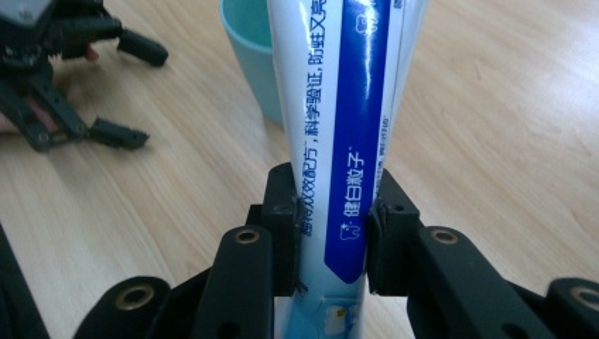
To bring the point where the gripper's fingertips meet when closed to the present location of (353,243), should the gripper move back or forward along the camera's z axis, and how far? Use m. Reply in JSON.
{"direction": "back", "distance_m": 0.031}

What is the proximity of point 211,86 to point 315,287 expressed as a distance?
244 millimetres

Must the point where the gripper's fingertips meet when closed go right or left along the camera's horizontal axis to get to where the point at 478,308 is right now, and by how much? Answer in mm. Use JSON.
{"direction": "right", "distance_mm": 20}

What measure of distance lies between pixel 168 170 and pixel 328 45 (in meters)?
0.220

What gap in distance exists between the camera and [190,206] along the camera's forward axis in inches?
9.43

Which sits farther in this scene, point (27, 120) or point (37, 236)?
point (37, 236)

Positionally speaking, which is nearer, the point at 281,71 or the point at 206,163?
the point at 281,71

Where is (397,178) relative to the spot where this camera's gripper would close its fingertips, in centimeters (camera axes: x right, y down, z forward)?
(6.8, -0.2, 12.4)

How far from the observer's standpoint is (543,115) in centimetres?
24.8

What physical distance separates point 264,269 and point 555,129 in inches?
11.22

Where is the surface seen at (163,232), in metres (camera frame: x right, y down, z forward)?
(-0.103, 0.047, 0.233)

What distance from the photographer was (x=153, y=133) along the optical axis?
269mm

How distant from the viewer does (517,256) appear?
0.687ft

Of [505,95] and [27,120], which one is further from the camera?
[505,95]

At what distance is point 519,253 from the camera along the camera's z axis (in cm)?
21.0

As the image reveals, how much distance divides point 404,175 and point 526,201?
3.47 inches

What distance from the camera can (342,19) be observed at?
6.6 cm

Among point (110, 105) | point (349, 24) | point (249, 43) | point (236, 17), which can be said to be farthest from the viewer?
point (110, 105)

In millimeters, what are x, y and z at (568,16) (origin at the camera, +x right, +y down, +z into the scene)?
(253, -144, 286)

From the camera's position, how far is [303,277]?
0.280 feet

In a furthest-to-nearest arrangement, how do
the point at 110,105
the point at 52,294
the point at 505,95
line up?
the point at 110,105 → the point at 505,95 → the point at 52,294

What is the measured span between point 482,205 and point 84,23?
0.338 metres

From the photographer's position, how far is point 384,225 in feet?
0.246

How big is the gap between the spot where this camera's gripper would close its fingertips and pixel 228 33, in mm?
120

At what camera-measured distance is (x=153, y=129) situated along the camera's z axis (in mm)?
270

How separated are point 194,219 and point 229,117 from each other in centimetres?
9.3

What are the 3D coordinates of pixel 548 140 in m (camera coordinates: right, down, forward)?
(0.198, -0.024, 0.240)
